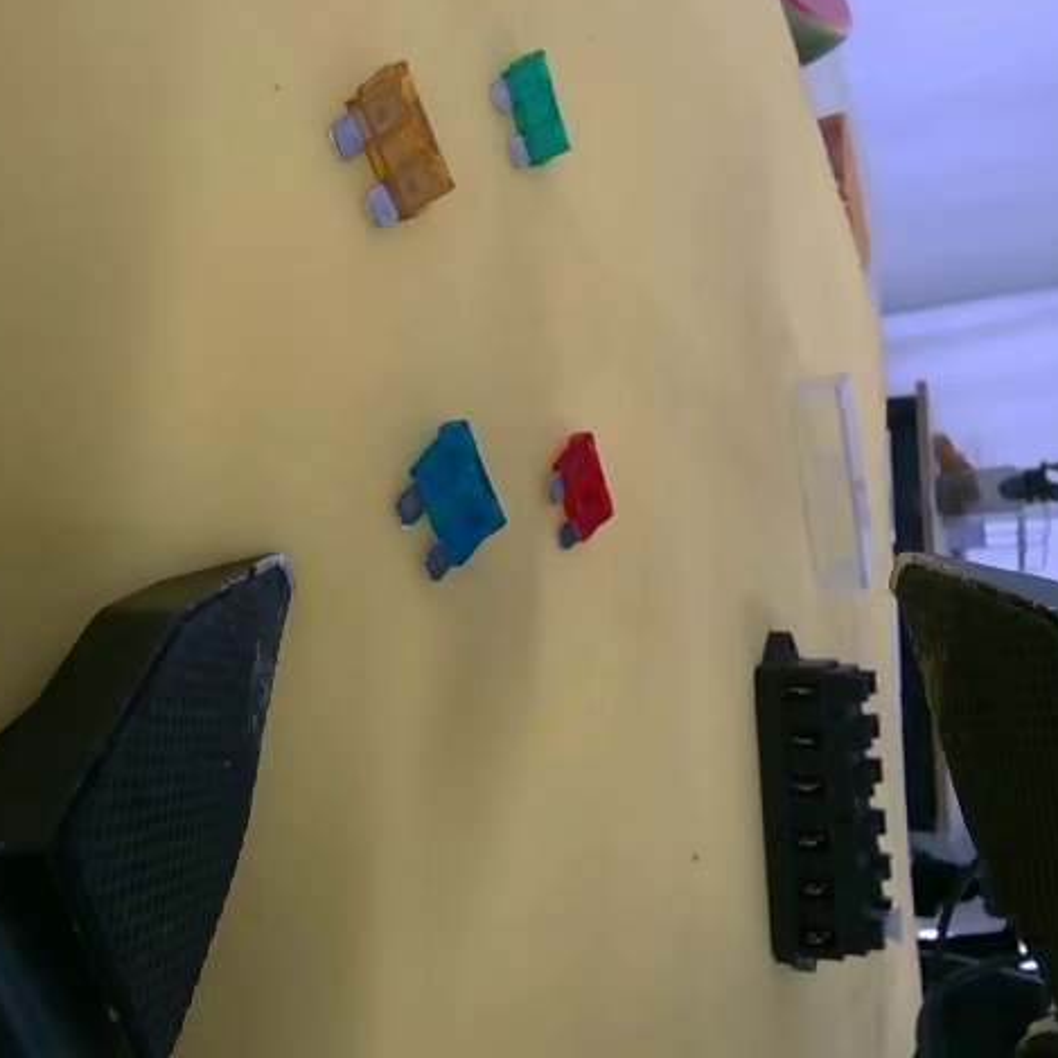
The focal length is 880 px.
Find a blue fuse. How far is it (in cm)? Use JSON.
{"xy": [452, 492], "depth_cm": 12.7}
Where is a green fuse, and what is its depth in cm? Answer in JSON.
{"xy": [522, 89], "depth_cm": 16.2}
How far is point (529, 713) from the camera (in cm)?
14.7
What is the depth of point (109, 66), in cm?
8.8
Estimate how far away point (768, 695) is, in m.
0.281
